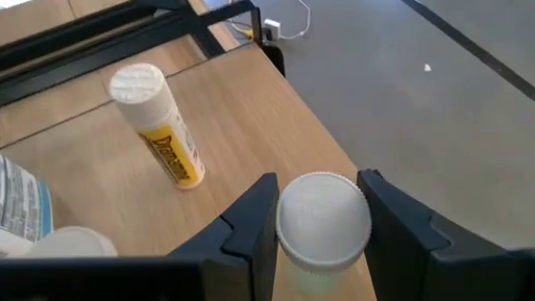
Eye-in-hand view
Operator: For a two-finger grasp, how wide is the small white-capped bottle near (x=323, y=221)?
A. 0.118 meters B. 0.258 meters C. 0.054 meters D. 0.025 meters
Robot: D
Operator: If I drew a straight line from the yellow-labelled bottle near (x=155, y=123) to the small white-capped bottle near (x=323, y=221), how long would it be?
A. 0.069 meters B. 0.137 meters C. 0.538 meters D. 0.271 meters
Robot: A
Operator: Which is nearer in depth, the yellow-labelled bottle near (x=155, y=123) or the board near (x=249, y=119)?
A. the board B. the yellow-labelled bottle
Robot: B
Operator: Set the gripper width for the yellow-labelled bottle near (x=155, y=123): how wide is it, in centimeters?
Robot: 1.7 centimeters
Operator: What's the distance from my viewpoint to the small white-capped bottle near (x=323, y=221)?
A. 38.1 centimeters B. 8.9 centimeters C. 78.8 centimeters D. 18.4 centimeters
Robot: B
